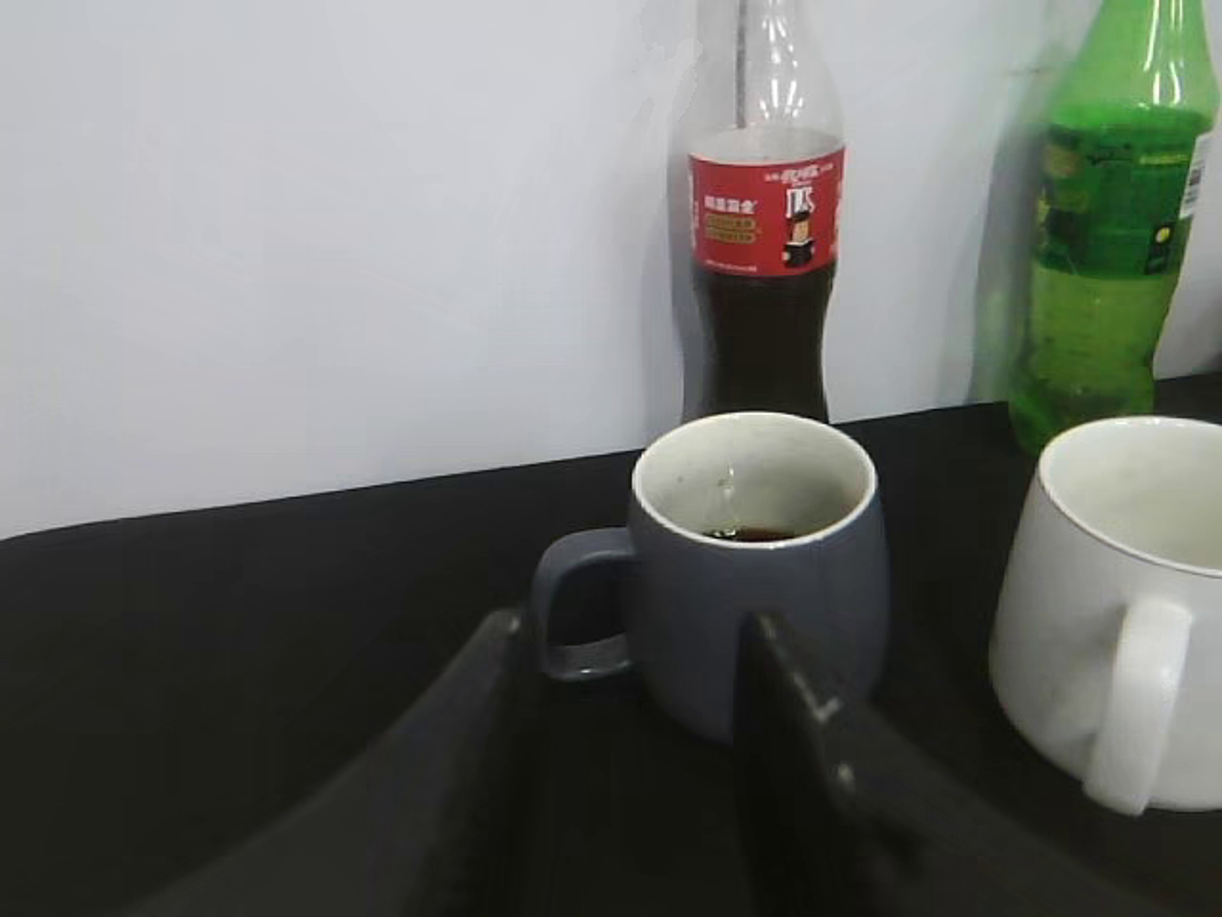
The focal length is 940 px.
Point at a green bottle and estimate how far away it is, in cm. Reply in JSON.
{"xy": [1117, 213], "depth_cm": 39.2}
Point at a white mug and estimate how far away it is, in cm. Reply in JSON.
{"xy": [1127, 595], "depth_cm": 26.3}
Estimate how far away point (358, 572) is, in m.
0.413
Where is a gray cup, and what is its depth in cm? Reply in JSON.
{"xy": [755, 562], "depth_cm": 27.7}
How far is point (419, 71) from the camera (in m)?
0.394
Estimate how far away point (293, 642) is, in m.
0.377
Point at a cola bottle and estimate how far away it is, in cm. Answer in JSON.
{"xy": [764, 251], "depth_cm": 38.0}
